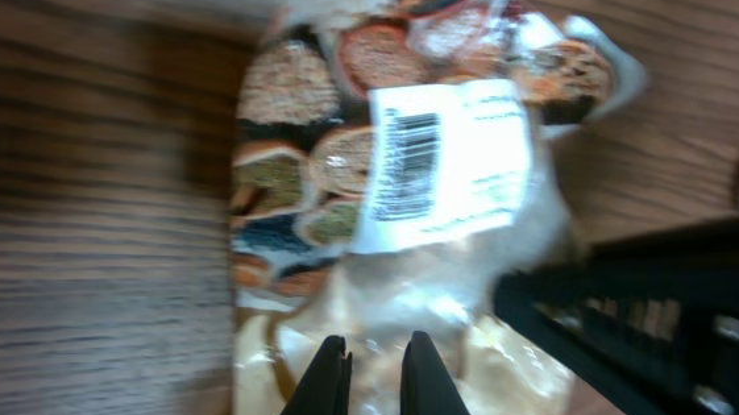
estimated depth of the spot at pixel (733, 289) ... 11.1 cm
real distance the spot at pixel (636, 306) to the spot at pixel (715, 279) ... 2.0 cm
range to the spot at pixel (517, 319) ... 15.3 cm
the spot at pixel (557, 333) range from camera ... 14.5 cm
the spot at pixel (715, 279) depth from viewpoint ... 11.3 cm
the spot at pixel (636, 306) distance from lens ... 12.6 cm
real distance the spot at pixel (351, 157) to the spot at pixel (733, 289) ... 10.4 cm
